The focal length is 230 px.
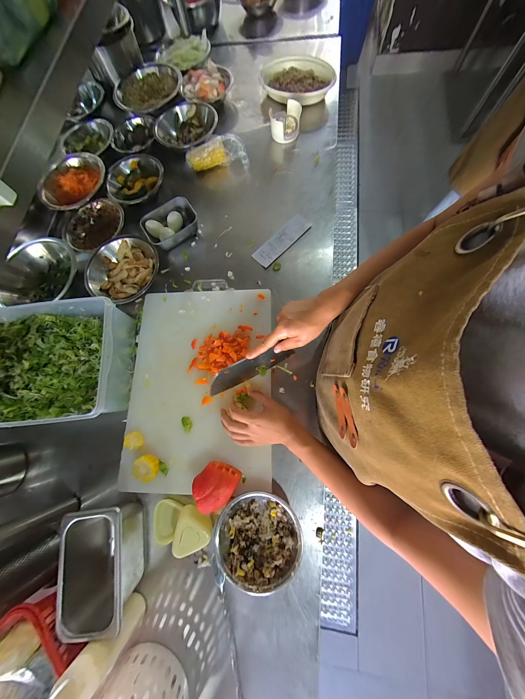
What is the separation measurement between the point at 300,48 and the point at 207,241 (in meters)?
0.73

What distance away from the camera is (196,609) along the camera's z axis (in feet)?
1.33

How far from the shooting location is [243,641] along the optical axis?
38.7cm

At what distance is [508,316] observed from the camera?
0.14 m

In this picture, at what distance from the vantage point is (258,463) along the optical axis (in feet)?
1.49

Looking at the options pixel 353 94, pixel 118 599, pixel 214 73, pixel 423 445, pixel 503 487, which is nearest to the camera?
pixel 503 487

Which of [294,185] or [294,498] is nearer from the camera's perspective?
[294,498]

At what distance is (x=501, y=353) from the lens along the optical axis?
0.444 feet

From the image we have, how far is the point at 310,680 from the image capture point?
0.36 m

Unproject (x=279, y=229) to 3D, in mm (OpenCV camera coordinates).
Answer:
(45, -306, 576)

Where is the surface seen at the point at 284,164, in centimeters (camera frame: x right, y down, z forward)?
(6.1, -51.7, 63.1)

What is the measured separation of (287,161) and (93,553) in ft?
3.29

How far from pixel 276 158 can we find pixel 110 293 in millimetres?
591

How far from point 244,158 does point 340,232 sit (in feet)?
3.22

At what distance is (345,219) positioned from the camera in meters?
1.42

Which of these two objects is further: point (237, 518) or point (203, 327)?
point (203, 327)

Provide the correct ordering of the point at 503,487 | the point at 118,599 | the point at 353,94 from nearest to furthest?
the point at 503,487 → the point at 118,599 → the point at 353,94

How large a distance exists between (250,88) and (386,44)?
6.462 ft

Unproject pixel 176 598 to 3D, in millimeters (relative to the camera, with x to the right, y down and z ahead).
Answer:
(-157, 453, 411)

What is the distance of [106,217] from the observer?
62.0 centimetres

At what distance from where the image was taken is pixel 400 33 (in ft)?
5.25

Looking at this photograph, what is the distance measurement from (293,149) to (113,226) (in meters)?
0.54
